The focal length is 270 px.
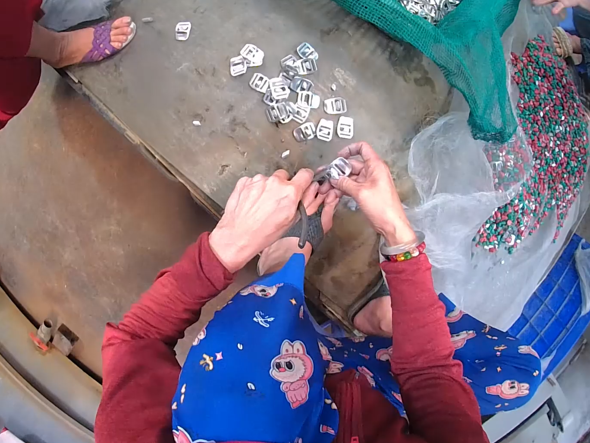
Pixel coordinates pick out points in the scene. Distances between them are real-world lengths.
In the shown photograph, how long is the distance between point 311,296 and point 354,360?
0.206m

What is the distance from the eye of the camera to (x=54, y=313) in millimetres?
759

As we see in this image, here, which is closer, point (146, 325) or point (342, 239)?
point (146, 325)

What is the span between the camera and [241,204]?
28.6cm

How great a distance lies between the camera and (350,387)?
10.83 inches

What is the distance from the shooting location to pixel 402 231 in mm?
302

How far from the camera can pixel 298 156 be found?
467 millimetres

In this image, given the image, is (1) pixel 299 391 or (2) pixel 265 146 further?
(2) pixel 265 146

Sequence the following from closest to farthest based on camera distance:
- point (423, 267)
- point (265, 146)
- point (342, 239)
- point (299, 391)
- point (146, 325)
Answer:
point (299, 391)
point (146, 325)
point (423, 267)
point (265, 146)
point (342, 239)

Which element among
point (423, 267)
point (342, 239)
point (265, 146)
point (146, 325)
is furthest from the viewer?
point (342, 239)

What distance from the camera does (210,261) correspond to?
263 millimetres

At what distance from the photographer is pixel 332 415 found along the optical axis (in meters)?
0.165

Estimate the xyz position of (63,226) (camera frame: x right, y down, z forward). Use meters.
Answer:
(-0.739, 0.016, 0.612)

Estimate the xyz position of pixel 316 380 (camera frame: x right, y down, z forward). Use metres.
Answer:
(0.021, 0.124, 0.183)

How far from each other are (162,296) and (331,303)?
0.418 m

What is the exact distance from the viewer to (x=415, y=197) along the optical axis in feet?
1.630

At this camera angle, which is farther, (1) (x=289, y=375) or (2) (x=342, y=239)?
(2) (x=342, y=239)

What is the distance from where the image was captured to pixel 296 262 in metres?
0.295

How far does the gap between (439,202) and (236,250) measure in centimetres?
37.2

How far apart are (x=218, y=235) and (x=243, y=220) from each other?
0.105 feet

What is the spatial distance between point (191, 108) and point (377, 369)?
567 millimetres

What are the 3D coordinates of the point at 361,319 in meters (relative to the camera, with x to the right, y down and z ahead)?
(0.153, 0.215, 0.552)

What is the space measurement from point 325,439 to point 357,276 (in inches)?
17.58
